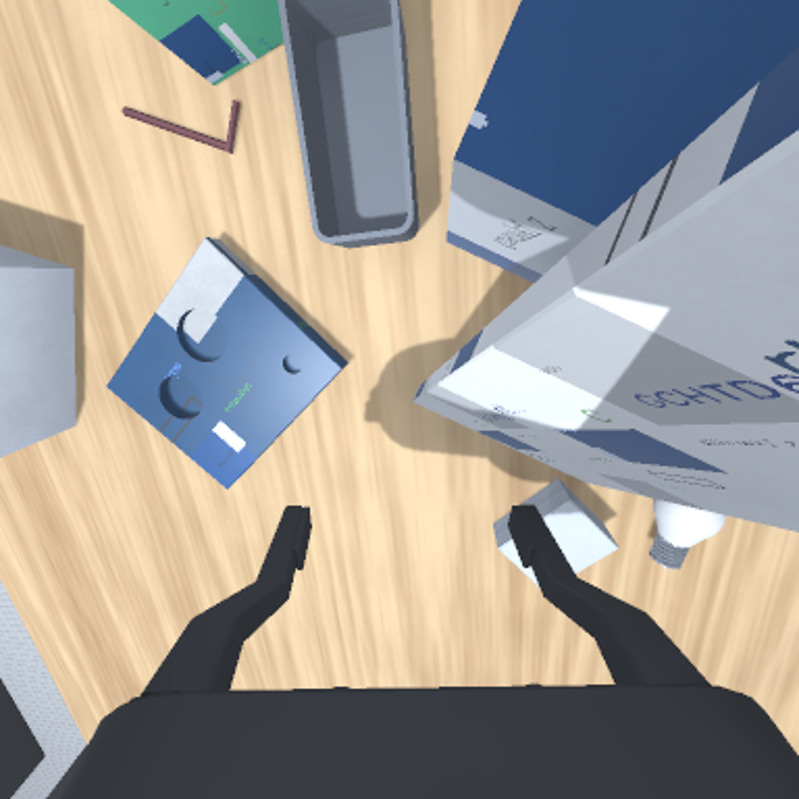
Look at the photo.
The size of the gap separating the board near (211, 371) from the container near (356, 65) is 3.4 centimeters.
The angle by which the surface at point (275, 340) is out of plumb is 90°.
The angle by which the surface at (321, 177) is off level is 89°.
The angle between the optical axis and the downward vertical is 20°.
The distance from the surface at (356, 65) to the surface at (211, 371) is 12.8 centimeters.
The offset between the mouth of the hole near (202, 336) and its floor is 0.4 centimeters.
